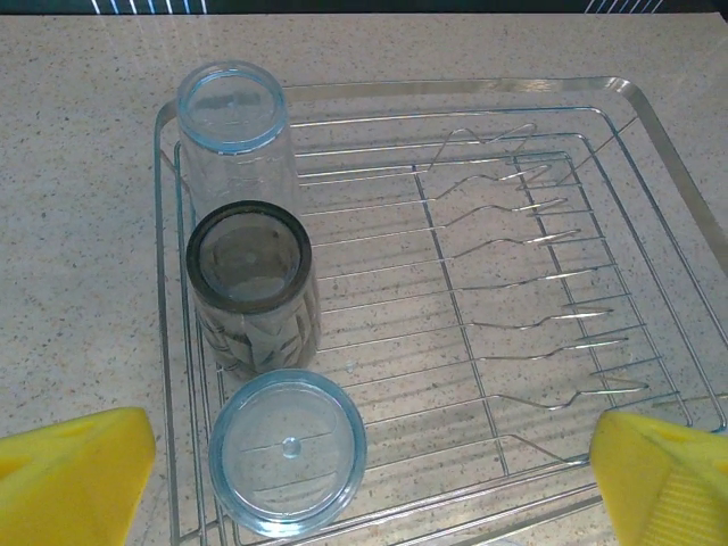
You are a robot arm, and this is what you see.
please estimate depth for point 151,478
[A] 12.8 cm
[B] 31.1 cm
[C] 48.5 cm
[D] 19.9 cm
B
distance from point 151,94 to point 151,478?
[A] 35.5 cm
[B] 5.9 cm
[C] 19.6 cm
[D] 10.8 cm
A
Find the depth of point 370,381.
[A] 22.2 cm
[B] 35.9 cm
B
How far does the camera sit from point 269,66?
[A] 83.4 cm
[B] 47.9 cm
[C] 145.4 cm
B
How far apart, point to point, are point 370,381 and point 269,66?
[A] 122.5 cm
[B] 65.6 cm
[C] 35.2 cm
C
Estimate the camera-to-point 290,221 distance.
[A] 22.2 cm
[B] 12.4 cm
A
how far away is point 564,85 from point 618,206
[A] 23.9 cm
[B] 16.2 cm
B
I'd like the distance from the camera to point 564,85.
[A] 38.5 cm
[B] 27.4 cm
A
